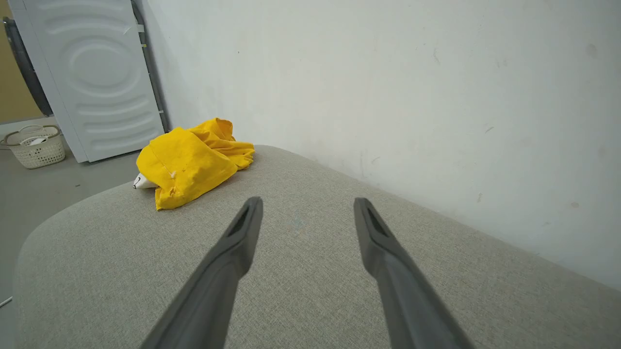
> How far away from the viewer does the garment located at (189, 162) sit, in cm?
Approximately 38.4cm.
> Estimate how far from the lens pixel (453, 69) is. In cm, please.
It's roughly 40.4cm from the lens.
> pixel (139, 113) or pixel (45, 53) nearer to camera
Pixel (45, 53) is nearer.
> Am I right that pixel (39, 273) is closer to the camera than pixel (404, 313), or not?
no
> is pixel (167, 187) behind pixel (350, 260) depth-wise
yes
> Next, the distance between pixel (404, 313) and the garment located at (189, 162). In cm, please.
I'd say 39.2cm.
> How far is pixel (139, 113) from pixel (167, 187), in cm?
Straight line: 139.6cm.
